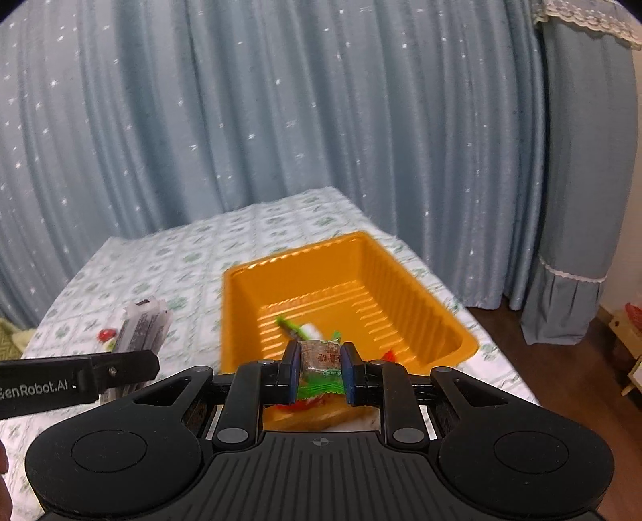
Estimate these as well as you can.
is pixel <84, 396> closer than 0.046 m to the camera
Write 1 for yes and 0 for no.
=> 0
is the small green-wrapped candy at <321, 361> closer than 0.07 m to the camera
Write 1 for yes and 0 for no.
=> 0
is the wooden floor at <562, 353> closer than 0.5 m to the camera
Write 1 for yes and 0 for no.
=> 0
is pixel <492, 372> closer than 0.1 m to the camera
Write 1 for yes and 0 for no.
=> 0
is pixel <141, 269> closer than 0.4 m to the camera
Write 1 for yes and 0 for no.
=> 0
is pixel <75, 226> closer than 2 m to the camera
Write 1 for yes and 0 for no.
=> 1
